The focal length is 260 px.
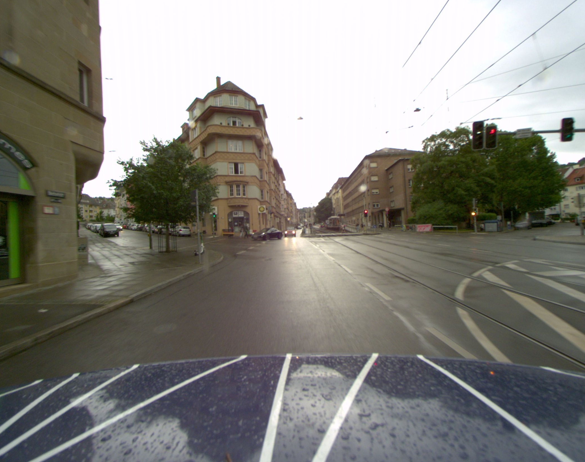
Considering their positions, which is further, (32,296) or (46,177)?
(46,177)

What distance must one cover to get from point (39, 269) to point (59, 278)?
63cm

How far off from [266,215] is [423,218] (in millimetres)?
23796

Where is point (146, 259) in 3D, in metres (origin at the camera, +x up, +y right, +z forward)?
(-1.42, -7.24, 12.61)

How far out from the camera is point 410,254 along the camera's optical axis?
40.5 ft

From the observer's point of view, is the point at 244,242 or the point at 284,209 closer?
the point at 244,242

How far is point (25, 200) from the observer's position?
19.8 ft

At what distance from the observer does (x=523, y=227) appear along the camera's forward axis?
4075cm

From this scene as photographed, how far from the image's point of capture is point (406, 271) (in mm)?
8475

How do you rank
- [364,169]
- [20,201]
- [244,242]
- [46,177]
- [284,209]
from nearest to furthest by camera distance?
[20,201] < [46,177] < [244,242] < [364,169] < [284,209]

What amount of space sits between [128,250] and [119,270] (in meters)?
9.65

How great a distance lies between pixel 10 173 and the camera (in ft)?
18.7

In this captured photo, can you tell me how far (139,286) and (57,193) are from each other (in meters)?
3.36

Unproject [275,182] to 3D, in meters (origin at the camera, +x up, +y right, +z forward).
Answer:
(11.02, -3.85, 57.24)

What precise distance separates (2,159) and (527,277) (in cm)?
1305

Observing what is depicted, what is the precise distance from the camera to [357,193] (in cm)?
7823

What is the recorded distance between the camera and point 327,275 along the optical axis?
27.2 ft

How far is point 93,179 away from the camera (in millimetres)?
9825

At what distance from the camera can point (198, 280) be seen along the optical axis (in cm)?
805

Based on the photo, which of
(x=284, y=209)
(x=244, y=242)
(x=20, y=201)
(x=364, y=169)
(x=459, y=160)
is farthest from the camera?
(x=284, y=209)

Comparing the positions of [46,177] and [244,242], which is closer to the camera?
[46,177]

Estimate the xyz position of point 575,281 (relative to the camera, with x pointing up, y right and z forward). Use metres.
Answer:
(-1.22, 6.87, 6.29)

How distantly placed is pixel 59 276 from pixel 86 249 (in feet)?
12.1
